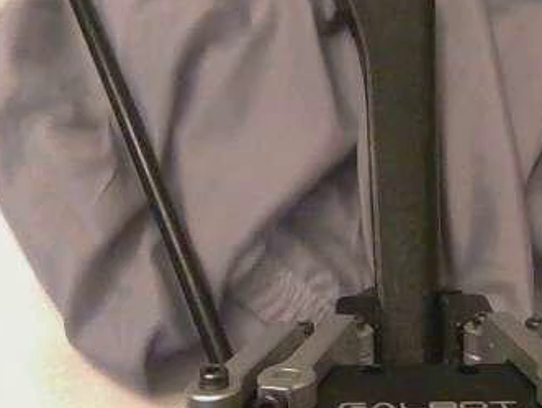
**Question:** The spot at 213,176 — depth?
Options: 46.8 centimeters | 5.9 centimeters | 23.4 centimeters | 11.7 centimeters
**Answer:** 23.4 centimeters

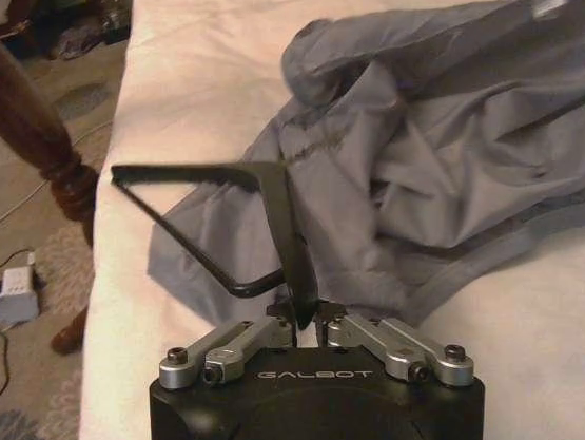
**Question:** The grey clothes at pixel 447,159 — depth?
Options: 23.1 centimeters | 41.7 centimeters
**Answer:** 41.7 centimeters

